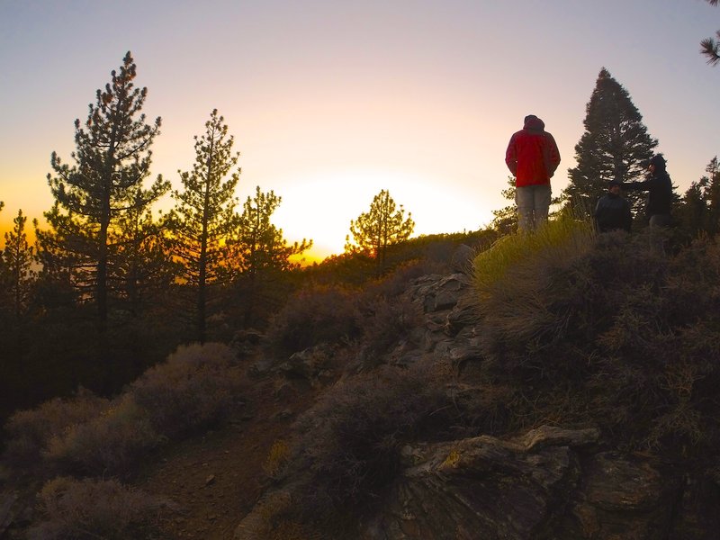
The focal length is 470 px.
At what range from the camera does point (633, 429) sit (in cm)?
381

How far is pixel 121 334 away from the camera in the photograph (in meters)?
17.7

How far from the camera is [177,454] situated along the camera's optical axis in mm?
7613

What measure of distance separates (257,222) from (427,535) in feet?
59.6

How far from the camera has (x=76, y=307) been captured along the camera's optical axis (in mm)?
17906

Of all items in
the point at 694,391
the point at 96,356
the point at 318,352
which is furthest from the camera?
the point at 96,356

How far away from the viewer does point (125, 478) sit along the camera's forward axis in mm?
7156

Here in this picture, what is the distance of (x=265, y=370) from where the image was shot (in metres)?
10.4

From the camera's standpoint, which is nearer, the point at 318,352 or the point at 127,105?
the point at 318,352

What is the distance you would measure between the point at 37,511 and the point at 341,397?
5.97 m

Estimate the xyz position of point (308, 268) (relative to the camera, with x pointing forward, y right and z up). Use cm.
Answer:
(2938, -324, 8)

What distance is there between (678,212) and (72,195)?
20.1m

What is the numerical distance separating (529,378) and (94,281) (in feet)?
57.9

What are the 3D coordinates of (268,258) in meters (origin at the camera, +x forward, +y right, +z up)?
(20.67, -4.03, 0.50)

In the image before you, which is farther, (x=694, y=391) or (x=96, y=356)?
(x=96, y=356)

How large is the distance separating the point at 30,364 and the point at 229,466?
15.9 m

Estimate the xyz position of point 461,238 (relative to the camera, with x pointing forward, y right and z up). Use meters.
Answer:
(32.16, 6.95, 2.13)

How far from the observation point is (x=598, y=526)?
11.3ft

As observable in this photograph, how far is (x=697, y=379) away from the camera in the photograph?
3688mm

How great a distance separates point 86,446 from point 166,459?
1.48 meters

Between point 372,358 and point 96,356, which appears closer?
point 372,358

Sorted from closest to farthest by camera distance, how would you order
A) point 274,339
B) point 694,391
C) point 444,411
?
point 694,391 → point 444,411 → point 274,339

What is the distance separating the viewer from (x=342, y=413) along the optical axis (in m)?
4.99
